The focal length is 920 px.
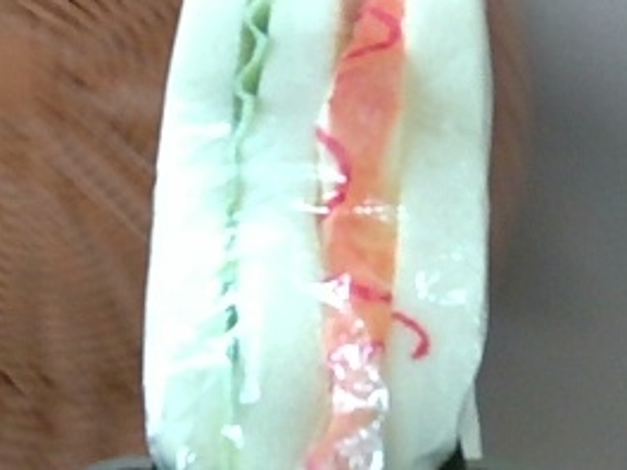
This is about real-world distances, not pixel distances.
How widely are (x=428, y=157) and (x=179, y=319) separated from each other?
39 millimetres

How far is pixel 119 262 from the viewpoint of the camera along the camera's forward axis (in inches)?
11.68

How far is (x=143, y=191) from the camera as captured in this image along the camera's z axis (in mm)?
287

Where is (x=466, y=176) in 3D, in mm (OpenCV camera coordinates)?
(21, -8, 123)

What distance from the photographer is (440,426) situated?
11.9 cm

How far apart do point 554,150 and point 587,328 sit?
0.06 m

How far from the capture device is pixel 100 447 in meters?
0.30

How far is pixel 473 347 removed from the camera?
120mm

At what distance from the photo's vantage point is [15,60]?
27.9 centimetres

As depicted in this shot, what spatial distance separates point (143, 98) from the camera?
276 millimetres

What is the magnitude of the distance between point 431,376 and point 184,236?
0.04 meters

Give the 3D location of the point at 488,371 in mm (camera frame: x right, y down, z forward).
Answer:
(57, 44, 301)

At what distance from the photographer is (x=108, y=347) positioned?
1.008 feet

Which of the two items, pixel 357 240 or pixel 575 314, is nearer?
pixel 357 240

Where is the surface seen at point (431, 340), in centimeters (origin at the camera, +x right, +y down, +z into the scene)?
(1.5, 1.3, 11.9)

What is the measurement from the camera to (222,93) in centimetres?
13.2

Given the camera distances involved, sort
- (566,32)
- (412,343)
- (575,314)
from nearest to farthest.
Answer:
1. (412,343)
2. (566,32)
3. (575,314)

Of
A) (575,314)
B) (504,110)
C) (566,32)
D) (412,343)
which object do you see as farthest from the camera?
(575,314)

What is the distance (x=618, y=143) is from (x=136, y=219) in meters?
0.15

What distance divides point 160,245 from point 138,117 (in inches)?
6.20

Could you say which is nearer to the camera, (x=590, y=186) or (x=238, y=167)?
(x=238, y=167)

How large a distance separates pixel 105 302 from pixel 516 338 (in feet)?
0.43

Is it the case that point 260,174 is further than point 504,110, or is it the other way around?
point 504,110
